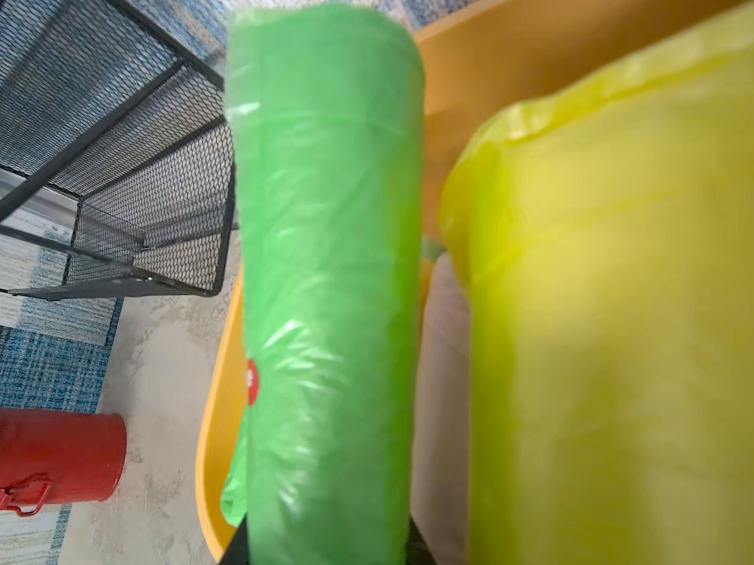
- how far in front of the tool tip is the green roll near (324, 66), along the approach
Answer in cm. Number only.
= 2.0
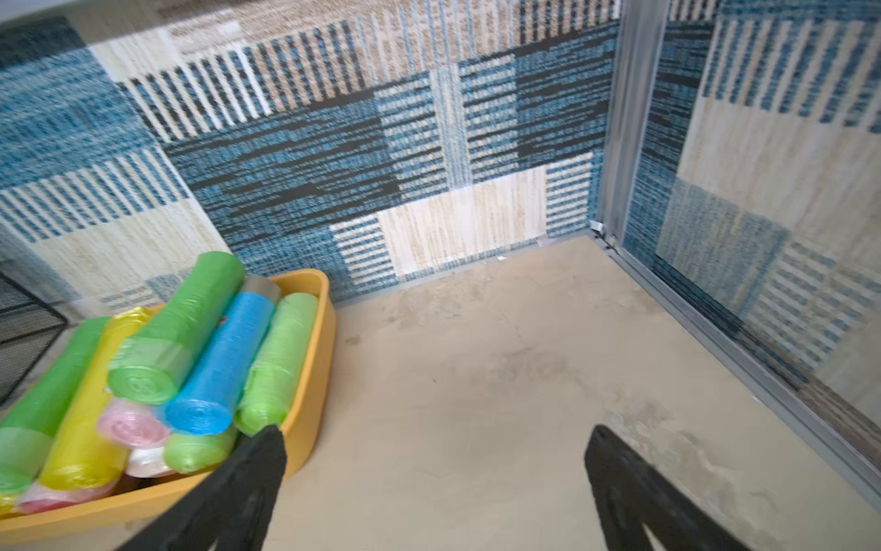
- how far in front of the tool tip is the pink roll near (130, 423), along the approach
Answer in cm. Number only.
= 10.3
